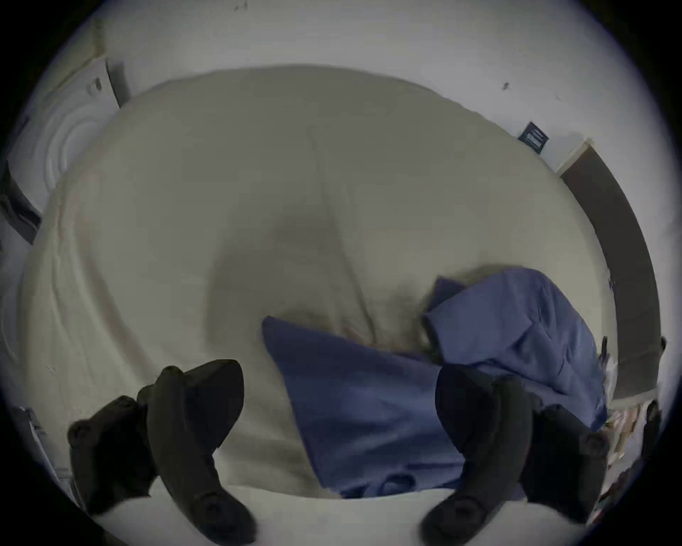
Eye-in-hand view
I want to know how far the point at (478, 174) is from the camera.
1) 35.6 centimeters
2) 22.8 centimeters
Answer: 2
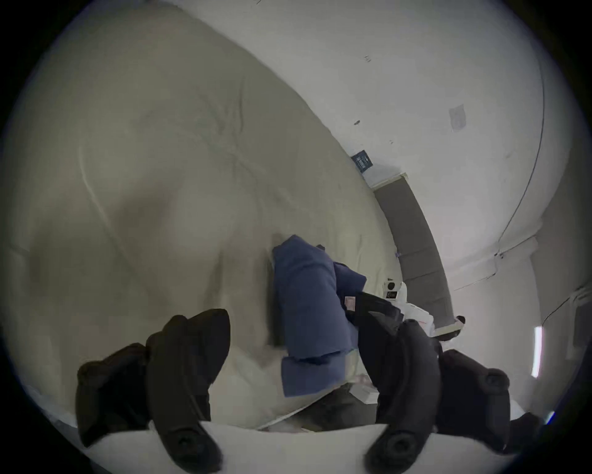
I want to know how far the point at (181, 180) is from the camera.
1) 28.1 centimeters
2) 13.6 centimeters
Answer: 2
